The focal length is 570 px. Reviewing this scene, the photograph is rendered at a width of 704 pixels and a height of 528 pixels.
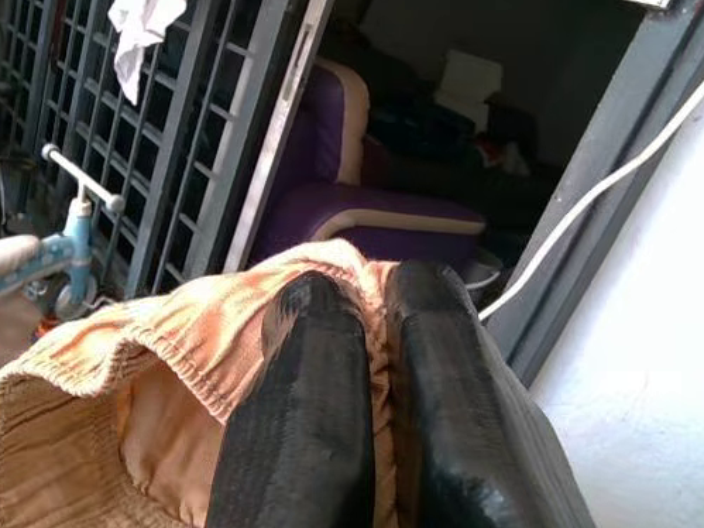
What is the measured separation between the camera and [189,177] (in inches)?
51.91

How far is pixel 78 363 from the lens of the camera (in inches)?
3.82

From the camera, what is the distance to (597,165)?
70.1cm

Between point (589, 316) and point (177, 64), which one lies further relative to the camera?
point (177, 64)

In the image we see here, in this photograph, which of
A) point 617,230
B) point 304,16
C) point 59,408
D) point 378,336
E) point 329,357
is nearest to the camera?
point 329,357

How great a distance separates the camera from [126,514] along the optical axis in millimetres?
125

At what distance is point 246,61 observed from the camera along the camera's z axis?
118.2 cm

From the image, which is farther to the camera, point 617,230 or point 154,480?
point 617,230

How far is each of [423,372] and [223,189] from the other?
4.123 ft

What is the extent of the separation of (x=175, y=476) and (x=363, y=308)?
68mm

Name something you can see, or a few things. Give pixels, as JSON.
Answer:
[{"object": "garment", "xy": [124, 401]}]

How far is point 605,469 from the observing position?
0.785 m

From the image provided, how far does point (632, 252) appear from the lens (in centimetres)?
74.8

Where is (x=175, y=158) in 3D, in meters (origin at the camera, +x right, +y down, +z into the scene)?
(-0.406, -0.244, 1.299)

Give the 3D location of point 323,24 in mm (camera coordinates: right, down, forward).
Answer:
(-60, -515, 1216)

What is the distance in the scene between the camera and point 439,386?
6.5 cm

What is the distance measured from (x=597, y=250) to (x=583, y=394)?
0.205m

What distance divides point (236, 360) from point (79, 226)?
4.659 ft
